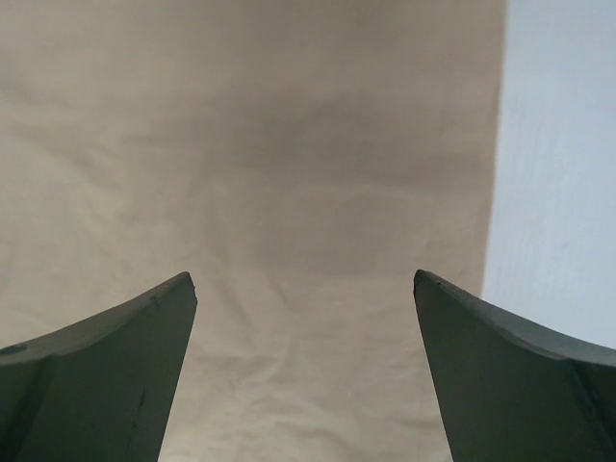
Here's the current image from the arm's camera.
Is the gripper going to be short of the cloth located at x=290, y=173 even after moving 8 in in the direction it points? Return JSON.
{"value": false}
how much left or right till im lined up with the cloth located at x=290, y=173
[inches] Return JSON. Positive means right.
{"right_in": -0.4}
